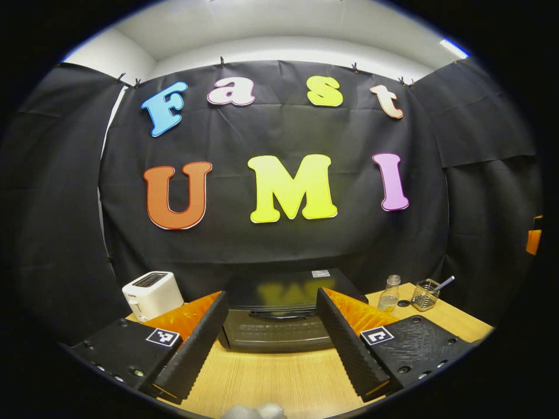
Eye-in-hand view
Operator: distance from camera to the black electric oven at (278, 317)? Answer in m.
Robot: 0.273 m
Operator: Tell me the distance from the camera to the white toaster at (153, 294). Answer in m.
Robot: 0.382 m
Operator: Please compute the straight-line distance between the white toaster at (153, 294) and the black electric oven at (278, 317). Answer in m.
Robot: 0.374 m
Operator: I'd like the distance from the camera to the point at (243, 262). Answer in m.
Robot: 0.625 m
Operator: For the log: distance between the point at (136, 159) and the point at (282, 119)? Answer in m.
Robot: 0.662 m
